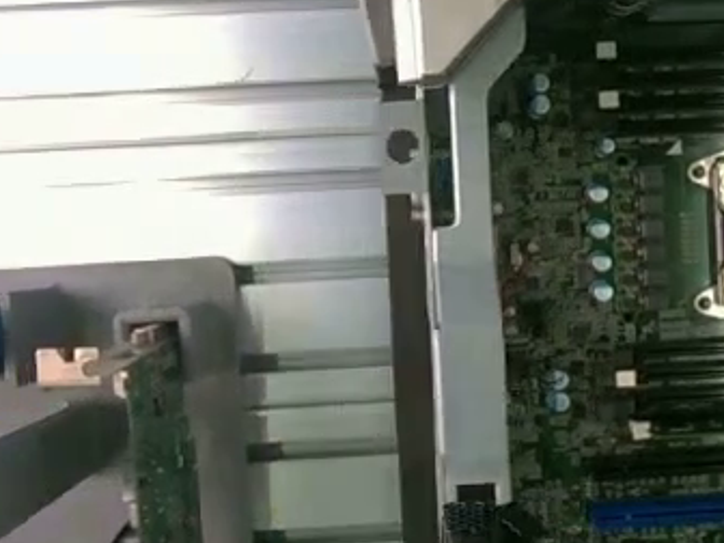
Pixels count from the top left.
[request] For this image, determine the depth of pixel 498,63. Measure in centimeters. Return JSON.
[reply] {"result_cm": 22.3}
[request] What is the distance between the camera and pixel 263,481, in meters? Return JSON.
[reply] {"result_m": 0.387}
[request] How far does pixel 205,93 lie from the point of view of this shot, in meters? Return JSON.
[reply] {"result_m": 0.385}
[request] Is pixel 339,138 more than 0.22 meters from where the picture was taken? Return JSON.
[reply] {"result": true}
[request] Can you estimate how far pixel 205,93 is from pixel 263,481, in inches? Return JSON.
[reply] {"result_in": 6.9}
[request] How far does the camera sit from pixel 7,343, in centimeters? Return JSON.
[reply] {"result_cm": 34.6}
